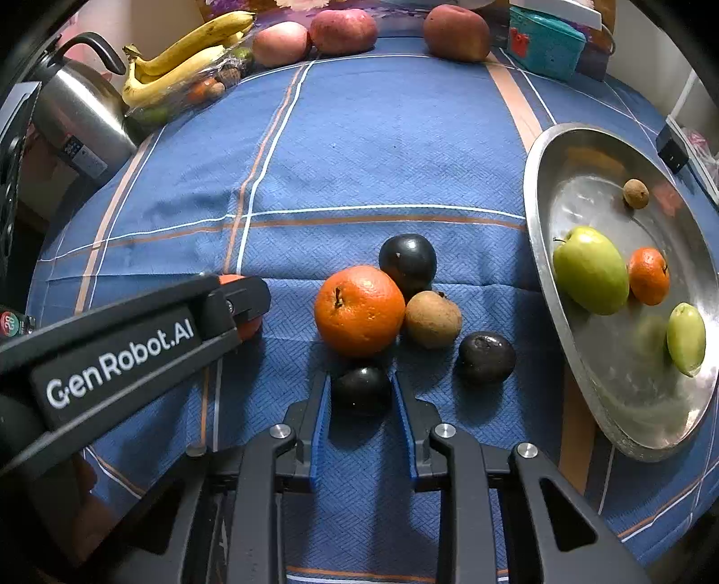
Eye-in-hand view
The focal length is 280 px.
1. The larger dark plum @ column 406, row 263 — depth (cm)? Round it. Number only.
12
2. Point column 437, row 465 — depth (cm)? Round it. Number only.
7
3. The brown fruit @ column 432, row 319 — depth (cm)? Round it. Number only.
11
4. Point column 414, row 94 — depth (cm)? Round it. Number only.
18
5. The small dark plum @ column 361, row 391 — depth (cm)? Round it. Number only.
11
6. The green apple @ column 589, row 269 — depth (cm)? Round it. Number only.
10
